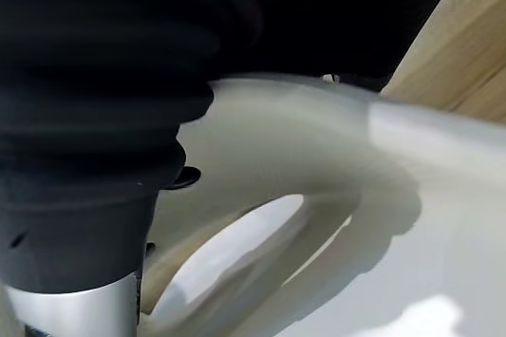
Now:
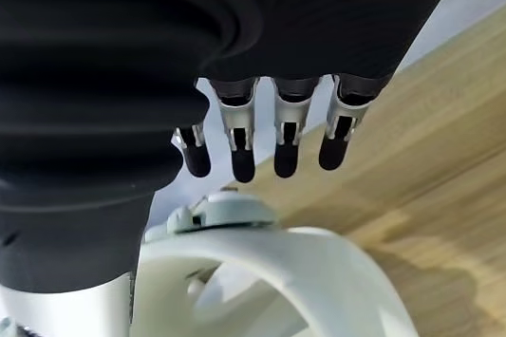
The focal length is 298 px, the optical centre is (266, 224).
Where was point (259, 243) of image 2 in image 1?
moved
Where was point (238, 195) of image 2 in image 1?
moved
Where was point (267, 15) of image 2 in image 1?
on the gripper
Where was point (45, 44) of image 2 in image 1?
on the gripper
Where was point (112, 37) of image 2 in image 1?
on the gripper
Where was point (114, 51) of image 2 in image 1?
on the gripper
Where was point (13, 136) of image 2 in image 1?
on the gripper
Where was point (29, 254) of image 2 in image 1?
on the gripper
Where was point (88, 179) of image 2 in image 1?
on the gripper
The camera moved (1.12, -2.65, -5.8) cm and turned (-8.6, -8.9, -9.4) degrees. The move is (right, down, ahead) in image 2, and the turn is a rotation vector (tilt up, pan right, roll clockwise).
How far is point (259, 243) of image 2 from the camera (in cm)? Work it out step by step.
Same point in image 1: it moved, so can't triangulate
Depth by eye ≈ 12.2 cm
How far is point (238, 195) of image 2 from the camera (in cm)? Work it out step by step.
Same point in image 1: it moved, so can't triangulate
Depth by eye ≈ 14.2 cm
